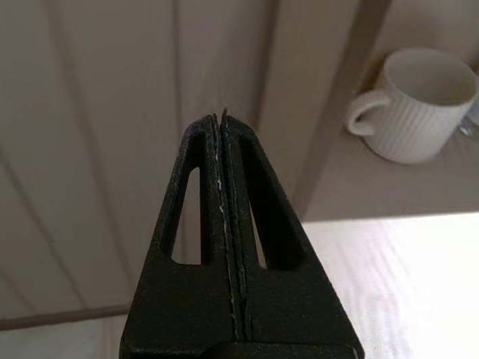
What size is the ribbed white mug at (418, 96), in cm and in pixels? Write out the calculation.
True span: about 13.0 cm
Edges: (375, 151), (451, 56)
Span in pixels = sqrt((451 - 375)^2 + (151 - 56)^2) = 122 px
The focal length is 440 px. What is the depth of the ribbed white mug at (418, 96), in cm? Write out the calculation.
Depth = focal length * true span / span in pixels = 440 * 13.0 / 122 = 46.9 cm
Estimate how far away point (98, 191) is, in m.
0.716
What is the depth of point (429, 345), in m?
0.381
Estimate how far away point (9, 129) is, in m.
0.587
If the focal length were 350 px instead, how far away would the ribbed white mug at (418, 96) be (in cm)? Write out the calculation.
Depth = focal length * true span / span in pixels = 350 * 13.0 / 122 = 37.3 cm
